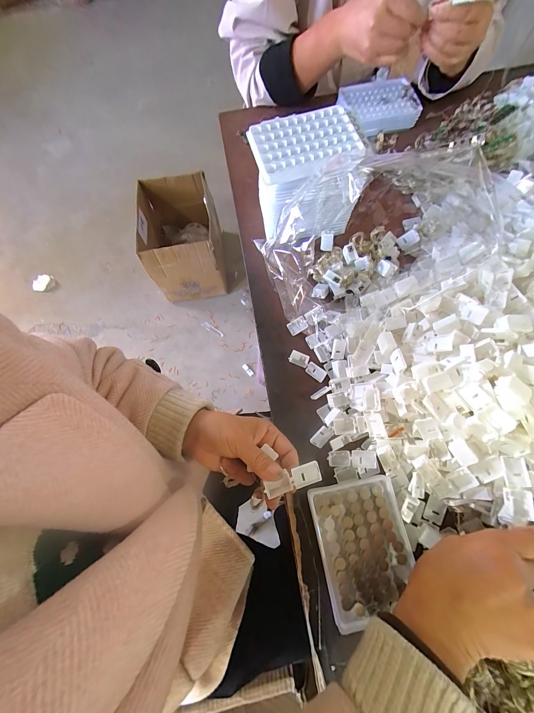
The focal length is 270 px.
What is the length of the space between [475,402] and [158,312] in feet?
4.014

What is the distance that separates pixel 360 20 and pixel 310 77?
11.8 centimetres

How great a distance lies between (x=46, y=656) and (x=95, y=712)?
0.041 metres

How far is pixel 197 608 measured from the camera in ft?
1.065

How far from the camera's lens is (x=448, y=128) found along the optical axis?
1.531 ft

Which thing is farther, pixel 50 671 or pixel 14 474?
pixel 14 474

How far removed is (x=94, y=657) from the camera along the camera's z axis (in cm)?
13.8

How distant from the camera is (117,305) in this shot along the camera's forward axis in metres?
1.297

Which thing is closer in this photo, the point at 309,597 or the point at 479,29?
the point at 309,597

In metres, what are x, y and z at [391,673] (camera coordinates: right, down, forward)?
(0.088, 0.225, 0.187)

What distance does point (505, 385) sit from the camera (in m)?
0.243

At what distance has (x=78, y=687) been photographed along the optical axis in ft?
0.423

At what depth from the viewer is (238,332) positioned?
3.901 feet

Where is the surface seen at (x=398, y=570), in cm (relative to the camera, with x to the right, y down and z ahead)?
(13.8, 22.4, 27.9)

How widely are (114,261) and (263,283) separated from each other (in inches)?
47.54

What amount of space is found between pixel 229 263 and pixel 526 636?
1261 mm

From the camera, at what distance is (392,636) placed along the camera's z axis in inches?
7.94

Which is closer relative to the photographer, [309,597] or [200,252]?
[309,597]

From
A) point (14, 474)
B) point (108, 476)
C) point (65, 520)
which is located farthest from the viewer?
point (108, 476)

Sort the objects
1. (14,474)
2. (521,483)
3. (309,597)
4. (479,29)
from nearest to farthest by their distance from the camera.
(14,474) < (521,483) < (309,597) < (479,29)

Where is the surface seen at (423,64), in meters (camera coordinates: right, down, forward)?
(0.291, -0.539, 0.511)

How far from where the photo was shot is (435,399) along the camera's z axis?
0.951 ft

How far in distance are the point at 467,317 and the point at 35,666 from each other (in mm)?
430
